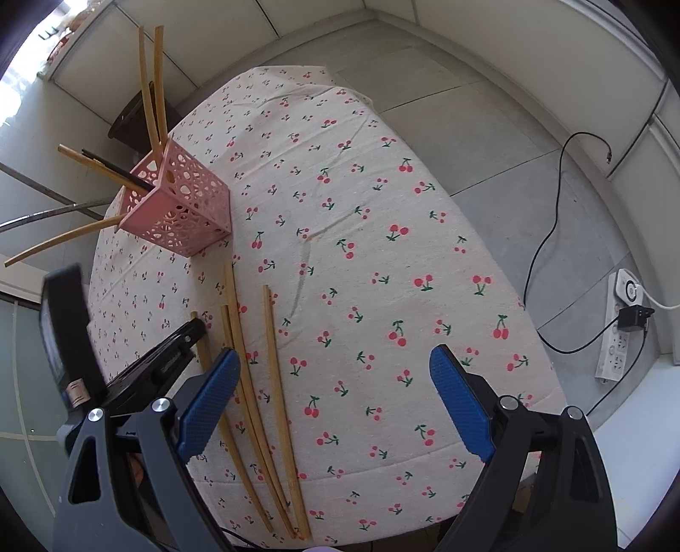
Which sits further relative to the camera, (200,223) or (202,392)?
(200,223)

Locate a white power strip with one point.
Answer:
(619, 336)

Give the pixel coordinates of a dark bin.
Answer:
(132,115)

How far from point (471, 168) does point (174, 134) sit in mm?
598

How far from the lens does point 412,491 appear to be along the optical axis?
146 mm

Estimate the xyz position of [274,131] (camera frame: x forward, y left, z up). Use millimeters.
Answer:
(277, 75, 182)

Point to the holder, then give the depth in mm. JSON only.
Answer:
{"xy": [179, 208], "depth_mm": 193}

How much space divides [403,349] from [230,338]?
14.8 centimetres

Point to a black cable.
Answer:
[556, 204]

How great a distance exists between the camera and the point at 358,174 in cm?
22.4

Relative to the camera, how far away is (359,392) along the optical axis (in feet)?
0.592

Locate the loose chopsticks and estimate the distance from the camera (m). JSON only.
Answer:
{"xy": [272, 374], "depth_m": 0.200}

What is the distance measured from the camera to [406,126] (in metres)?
0.533

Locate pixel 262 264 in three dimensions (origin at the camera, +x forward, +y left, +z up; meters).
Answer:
(0.232, 0.066, 0.015)

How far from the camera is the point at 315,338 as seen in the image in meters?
0.201

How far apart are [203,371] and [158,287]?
0.441ft

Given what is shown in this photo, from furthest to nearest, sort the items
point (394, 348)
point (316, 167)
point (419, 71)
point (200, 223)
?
point (419, 71) → point (316, 167) → point (200, 223) → point (394, 348)

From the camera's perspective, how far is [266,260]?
0.232 meters

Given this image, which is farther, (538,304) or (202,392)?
(538,304)

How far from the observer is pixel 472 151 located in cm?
46.9

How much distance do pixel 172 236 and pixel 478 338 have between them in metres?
0.282

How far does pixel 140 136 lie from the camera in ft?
2.074
